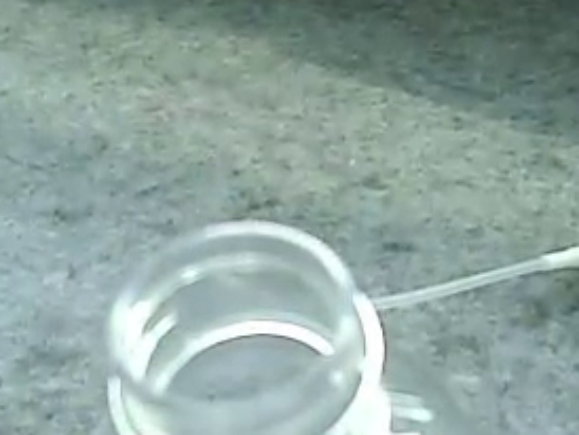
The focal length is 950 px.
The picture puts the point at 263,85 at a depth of 322 mm.
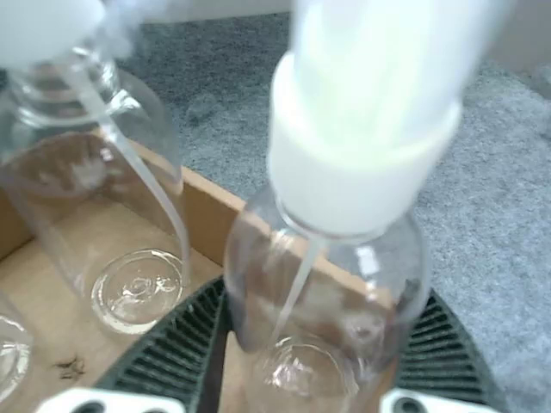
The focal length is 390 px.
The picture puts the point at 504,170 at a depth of 236 mm.
